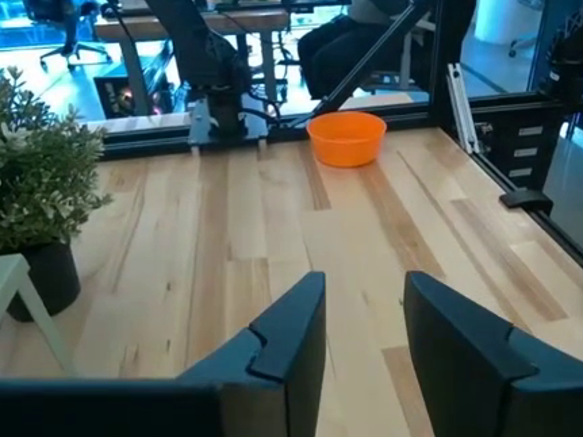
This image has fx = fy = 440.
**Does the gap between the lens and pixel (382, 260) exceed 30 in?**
Nope.

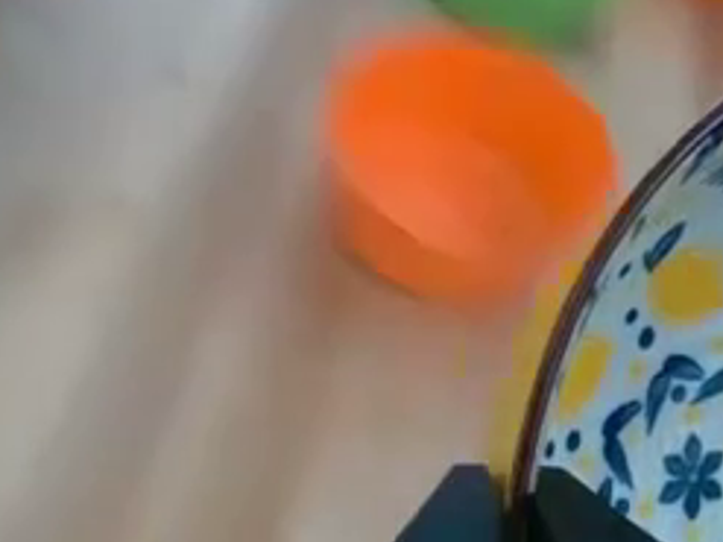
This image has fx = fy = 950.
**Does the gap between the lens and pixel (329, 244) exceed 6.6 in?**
Yep.

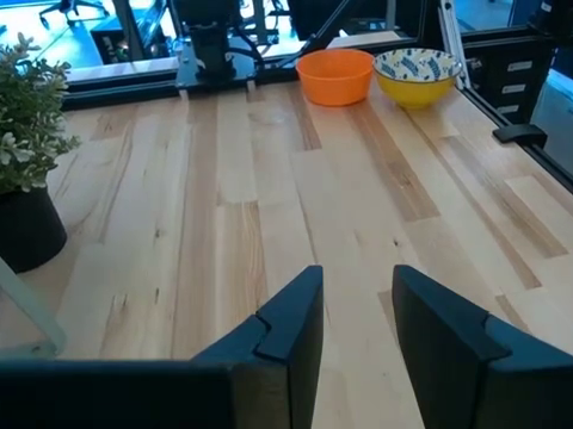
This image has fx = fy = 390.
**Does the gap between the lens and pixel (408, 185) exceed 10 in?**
Yep.

